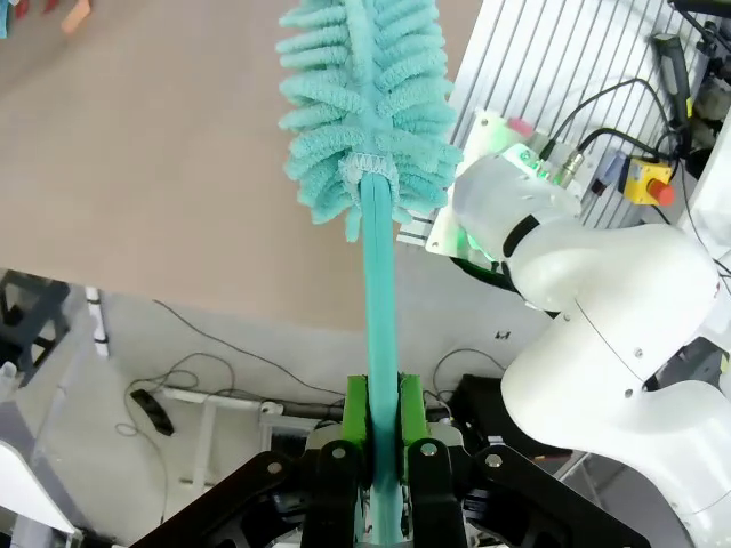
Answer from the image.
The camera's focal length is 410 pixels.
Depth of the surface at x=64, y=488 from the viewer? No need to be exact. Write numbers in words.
two hundred forty-five centimetres
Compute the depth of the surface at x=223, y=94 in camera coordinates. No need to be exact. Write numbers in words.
thirty-eight centimetres
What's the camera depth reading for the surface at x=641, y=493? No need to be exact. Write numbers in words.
two hundred nineteen centimetres
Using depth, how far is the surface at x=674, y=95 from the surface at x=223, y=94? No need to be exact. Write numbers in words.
seventy-one centimetres
